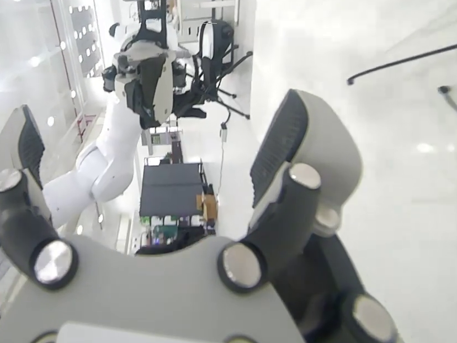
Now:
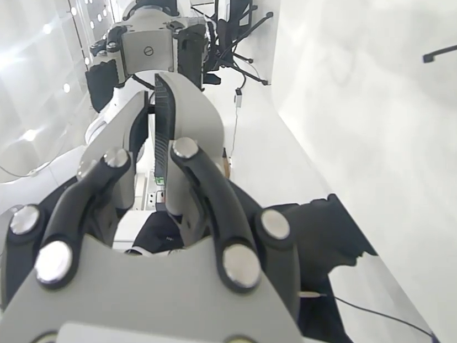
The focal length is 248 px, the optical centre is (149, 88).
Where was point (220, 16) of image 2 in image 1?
[204, 53]
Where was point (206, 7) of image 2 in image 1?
[191, 45]
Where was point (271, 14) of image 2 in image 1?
[250, 53]
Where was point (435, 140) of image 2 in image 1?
[370, 149]
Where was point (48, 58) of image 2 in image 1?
[34, 90]
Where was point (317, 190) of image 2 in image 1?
hidden
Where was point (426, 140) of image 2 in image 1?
[365, 150]
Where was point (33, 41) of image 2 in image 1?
[19, 72]
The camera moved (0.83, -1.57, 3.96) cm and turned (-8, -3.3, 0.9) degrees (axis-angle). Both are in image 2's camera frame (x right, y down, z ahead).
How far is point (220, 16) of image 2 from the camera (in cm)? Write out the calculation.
Match in image 1: (204, 53)
Lens distortion: small
Without the rotation = (204, 53) rotated by (8, 3.3, -0.9) degrees = (220, 15)
Disparity in y = 15 - 16 = -1 px, too small to triangulate
Depth by eye ~ 276.3 cm
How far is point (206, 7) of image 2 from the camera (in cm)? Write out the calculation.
Match in image 1: (191, 45)
Lens distortion: small
Without the rotation = (191, 45) rotated by (8, 3.3, -0.9) degrees = (207, 7)
Disparity in x = 207 - 206 = 1 px, too small to triangulate
Depth by eye ~ 333.1 cm
